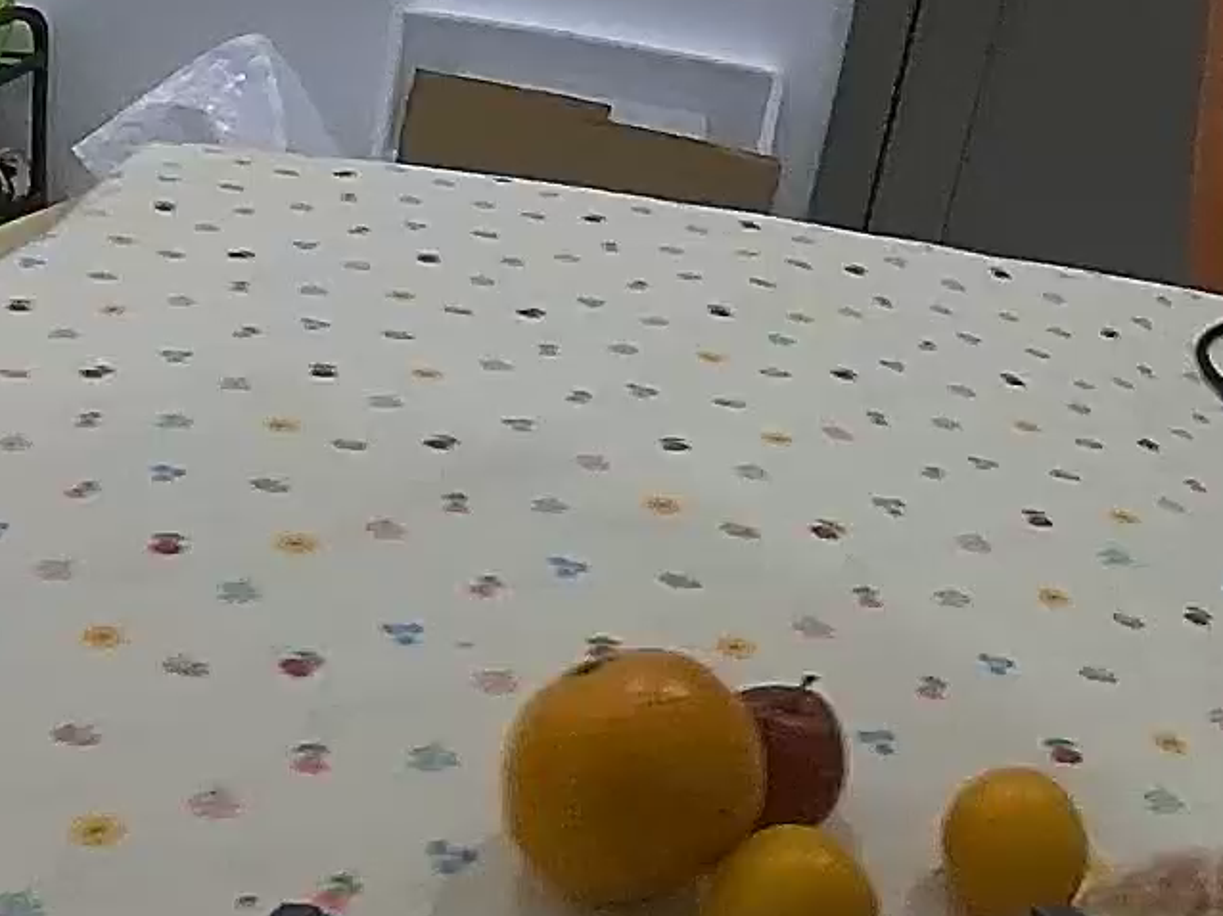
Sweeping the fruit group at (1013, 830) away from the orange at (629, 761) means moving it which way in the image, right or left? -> Right.
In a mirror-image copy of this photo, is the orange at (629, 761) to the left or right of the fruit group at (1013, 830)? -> Right.
